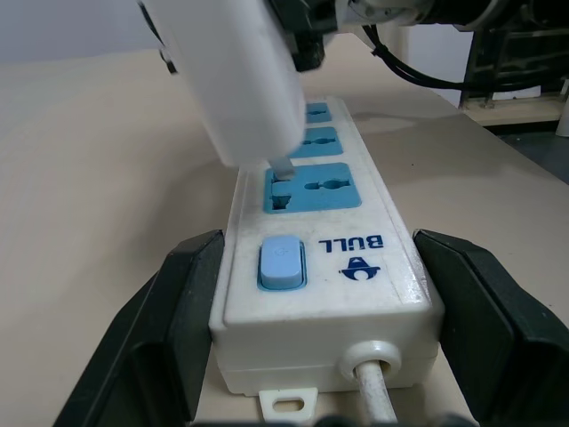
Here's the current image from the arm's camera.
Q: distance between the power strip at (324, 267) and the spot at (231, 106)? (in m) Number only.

0.048

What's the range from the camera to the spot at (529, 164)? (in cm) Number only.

20.0

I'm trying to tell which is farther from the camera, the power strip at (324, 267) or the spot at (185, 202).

spot at (185, 202)

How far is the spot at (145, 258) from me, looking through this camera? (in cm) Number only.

15.4

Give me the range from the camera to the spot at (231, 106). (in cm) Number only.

7.2

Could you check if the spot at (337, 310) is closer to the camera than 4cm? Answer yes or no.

no

